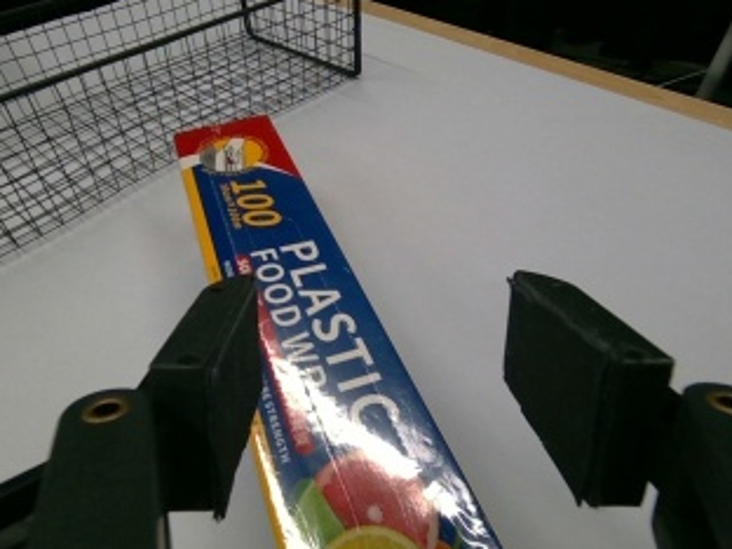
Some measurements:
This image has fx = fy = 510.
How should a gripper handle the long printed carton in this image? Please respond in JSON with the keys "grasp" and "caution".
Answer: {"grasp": "Close the jaws across the narrow width of the carton, near the middle of its length, so that it stays balanced.", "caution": "Use gentle force to avoid crushing the carton, and keep clear of any cutting edge it may have."}
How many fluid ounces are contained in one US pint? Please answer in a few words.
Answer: 16 US fluid ounces
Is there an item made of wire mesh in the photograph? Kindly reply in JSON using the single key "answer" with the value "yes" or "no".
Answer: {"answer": "yes"}
How far away does pixel [636, 531] sit from the point where this was shot?
Answer: 0.183 metres.
So how far away from us is the box at [278, 245] in this picture?
Answer: 0.199 metres.
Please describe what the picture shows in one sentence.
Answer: A colourful carton of plastic food wrap lies on a white surface between two dark gripper jaws, with a black wire mesh basket behind it.
